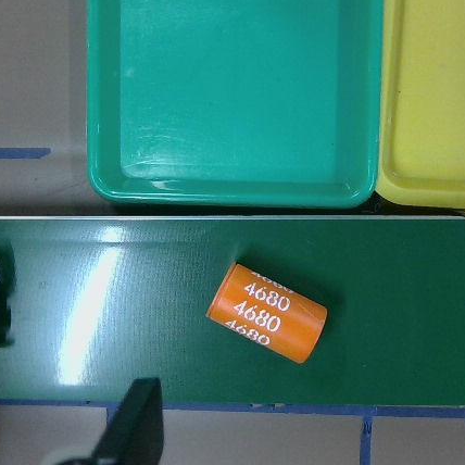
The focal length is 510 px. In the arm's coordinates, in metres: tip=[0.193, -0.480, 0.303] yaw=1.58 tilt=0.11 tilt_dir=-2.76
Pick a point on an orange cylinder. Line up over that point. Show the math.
Orange cylinder: pixel (262, 310)
Going straight down, the gripper lands at: (303, 273)
Error right in the image ≈ -0.031 m
Error up in the image ≈ -0.023 m
Image right, in the arm's axes = (cos(yaw), sin(yaw)) = (cos(1.58), sin(1.58)) = (-0.009, 1.000)
Image up, in the arm's axes = (-sin(yaw), cos(yaw)) = (-1.000, -0.009)
Move = error right × image right + error up × image up = -0.031 × (-0.009, 1.000) + (-0.023) × (-1.000, -0.009) = (0.023, -0.031) m
Target = tip + move = (0.193, -0.480) + (0.023, -0.031) = (0.216, -0.511) m
Length of the move = √(0.023² + (-0.031)²) = 0.039 m
Already lined up (within 0.02 m)? 0.039 ≥ 0.02, so no
